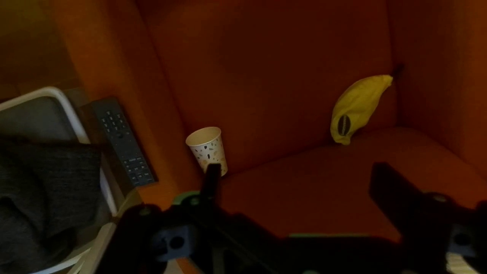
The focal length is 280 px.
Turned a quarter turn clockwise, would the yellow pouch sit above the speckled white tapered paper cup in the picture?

No.

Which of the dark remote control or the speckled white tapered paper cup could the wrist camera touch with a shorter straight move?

The dark remote control.

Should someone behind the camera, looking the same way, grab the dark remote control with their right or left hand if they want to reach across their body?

Right.

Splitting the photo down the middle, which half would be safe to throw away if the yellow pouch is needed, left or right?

Left.

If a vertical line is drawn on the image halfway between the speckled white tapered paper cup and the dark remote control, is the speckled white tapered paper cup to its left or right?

Right.

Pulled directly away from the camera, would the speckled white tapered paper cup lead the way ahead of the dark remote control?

Yes.

